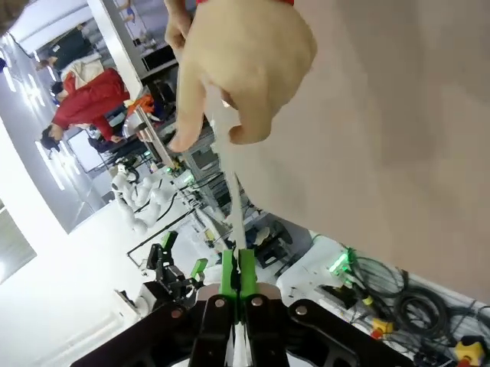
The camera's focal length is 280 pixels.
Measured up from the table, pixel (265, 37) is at 18.0 cm.
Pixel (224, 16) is 19.1 cm above the table.
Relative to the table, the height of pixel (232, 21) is 19.0 cm.
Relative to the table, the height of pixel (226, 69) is 20.5 cm.
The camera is 28.0 cm above the table.
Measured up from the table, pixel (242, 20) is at 18.5 cm.
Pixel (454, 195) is 0.0 cm above the table.
